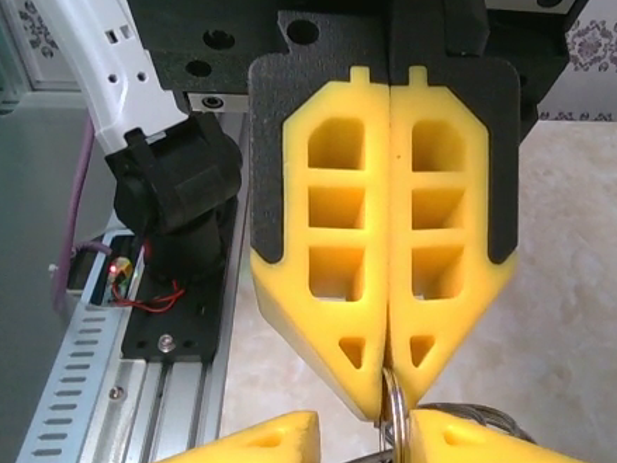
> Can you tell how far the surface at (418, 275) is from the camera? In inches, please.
4.4 in from the camera.
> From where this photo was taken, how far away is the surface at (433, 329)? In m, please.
About 0.103 m.
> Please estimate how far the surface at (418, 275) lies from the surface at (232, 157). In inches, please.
It's about 12.5 in.
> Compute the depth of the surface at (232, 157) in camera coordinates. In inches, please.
It's 16.3 in away.
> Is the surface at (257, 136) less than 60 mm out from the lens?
no
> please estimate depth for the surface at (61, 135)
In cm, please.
I'd estimate 64.6 cm.
